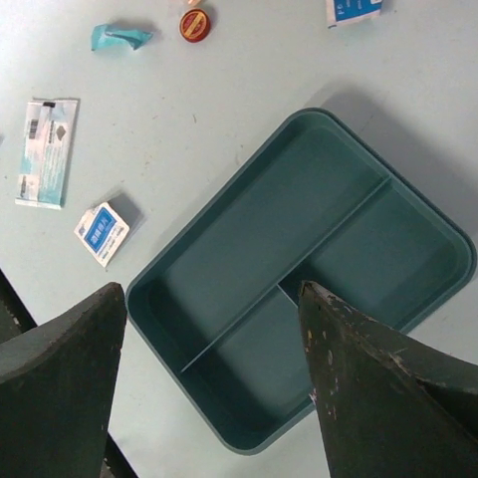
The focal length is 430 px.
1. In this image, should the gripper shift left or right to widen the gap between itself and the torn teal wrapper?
Right
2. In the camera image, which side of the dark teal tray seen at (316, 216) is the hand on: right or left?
Left
